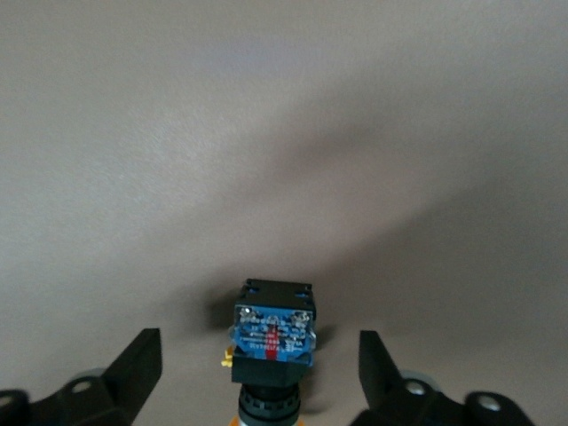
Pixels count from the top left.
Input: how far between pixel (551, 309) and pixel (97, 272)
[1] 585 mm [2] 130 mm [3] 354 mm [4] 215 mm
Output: 4
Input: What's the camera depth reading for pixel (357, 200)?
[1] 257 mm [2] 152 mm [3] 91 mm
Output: 2
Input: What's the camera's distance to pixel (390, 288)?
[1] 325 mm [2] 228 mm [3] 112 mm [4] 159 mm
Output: 4
